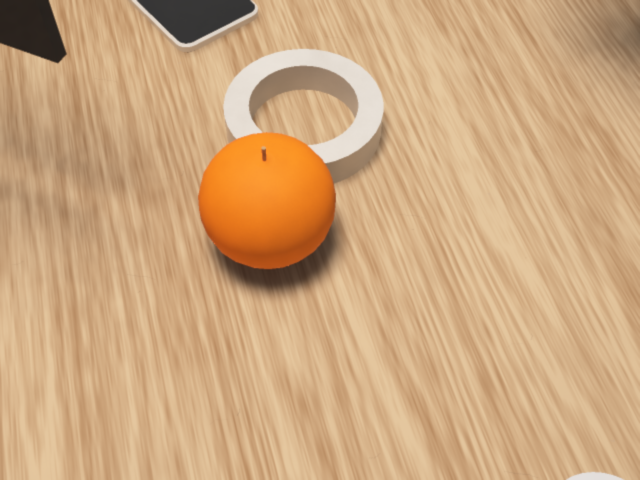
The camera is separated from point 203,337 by 475 millimeters.
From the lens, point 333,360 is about 468 millimeters away.
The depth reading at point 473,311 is 487 millimeters.
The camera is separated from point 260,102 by 579 millimeters.
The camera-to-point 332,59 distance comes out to 577 millimeters.
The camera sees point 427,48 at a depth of 619 millimeters.
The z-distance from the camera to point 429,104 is 585 millimeters.
